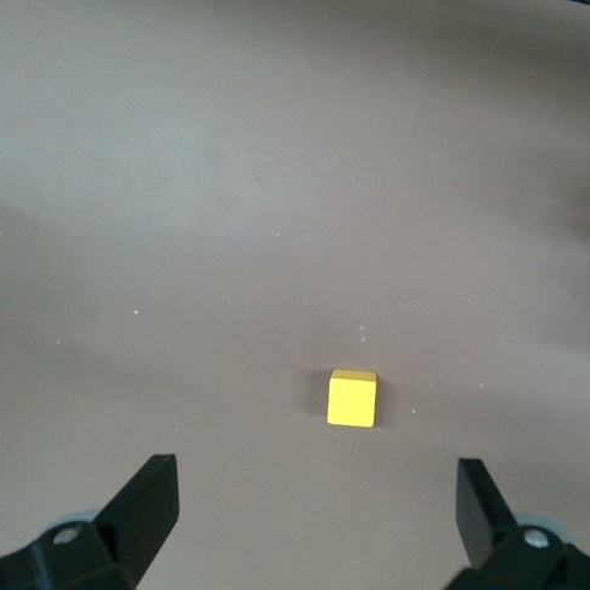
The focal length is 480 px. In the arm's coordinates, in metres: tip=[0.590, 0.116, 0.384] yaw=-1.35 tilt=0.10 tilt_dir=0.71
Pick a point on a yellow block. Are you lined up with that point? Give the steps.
Yellow block: pixel (352, 398)
Going straight down, the gripper lands at: (356, 337)
Offset right in the picture ≈ -0.003 m
Offset up in the picture ≈ -0.061 m
Picture right, in the arm's axes = (cos(yaw), sin(yaw)) = (cos(-1.35), sin(-1.35)) = (0.219, -0.976)
Picture up, in the arm's axes = (-sin(yaw), cos(yaw)) = (0.976, 0.219)
Move = offset right × picture right + offset up × picture up = -0.003 × (0.219, -0.976) + (-0.061) × (0.976, 0.219) = (-0.060, -0.010) m
Target = tip + move = (0.590, 0.116) + (-0.060, -0.010) = (0.530, 0.106) m
Length of the move = √((-0.060)² + (-0.010)²) = 0.061 m
Lined up (within 0.02 m)? 0.061 ≥ 0.02, so no
